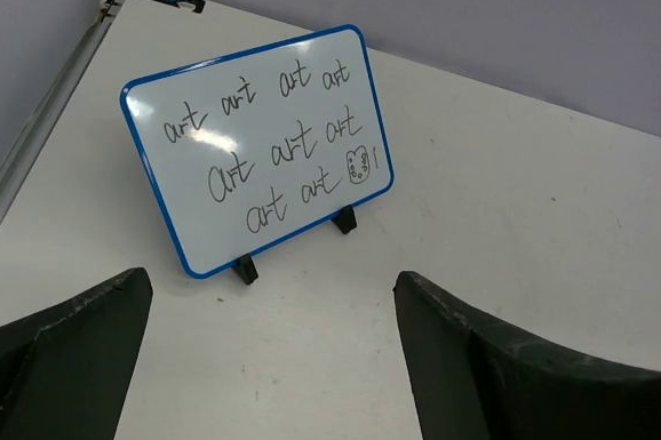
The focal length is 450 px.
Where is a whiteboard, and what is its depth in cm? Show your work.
Position in the image: (261, 140)
Edges: (236, 53), (289, 236)
Apparent size = sqrt((289 - 236)**2 + (236 - 53)**2) = 191 px
Real size ~ 20.8 cm
Distance from the camera = focal length * real size / apparent size = 450 * 20.8 / 191 = 49.0 cm
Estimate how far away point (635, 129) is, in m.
0.809
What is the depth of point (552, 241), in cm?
64.2
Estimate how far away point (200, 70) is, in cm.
45.0
